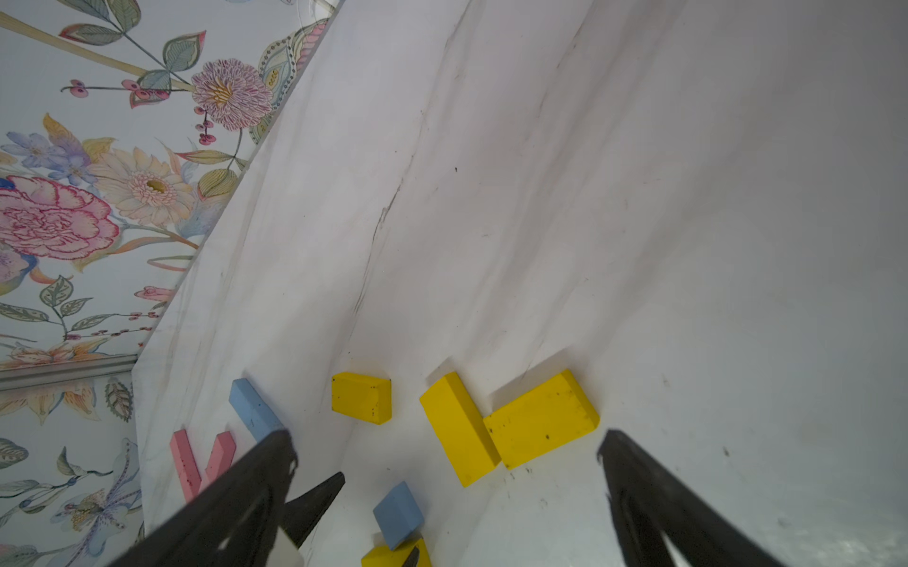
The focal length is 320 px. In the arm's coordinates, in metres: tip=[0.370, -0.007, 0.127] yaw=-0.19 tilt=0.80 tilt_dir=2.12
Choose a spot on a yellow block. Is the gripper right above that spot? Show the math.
Yellow block: at (550, 416)
Going straight down, the gripper lands at: (549, 384)
Error right in the image ~ 0.000 m
Error up in the image ~ -0.016 m
Image right, in the arm's axes = (cos(yaw), sin(yaw)) = (cos(-0.19), sin(-0.19)) = (0.982, -0.189)
Image up, in the arm's axes = (-sin(yaw), cos(yaw)) = (0.189, 0.982)
Move = error right * image right + error up * image up = 0.000 * (0.982, -0.189) + (-0.016) * (0.189, 0.982) = (-0.003, -0.016) m
New position = tip + move = (0.370, -0.007) + (-0.003, -0.016) = (0.367, -0.023) m
Distance to move = sqrt((-0.003)**2 + (-0.016)**2) = 0.016 m
Lined up (within 0.02 m)? 0.016 < 0.02, so yes
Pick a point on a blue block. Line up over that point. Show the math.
Blue block: at (398, 516)
Going straight down, the gripper lands at: (549, 384)
Error right in the image ~ -0.117 m
Error up in the image ~ -0.108 m
Image right, in the arm's axes = (cos(yaw), sin(yaw)) = (cos(-0.19), sin(-0.19)) = (0.982, -0.189)
Image up, in the arm's axes = (-sin(yaw), cos(yaw)) = (0.189, 0.982)
Move = error right * image right + error up * image up = -0.117 * (0.982, -0.189) + (-0.108) * (0.189, 0.982) = (-0.135, -0.084) m
New position = tip + move = (0.370, -0.007) + (-0.135, -0.084) = (0.235, -0.091) m
Distance to move = sqrt((-0.135)**2 + (-0.084)**2) = 0.159 m
Lined up before moving (within 0.02 m)? 0.159 >= 0.02, so no
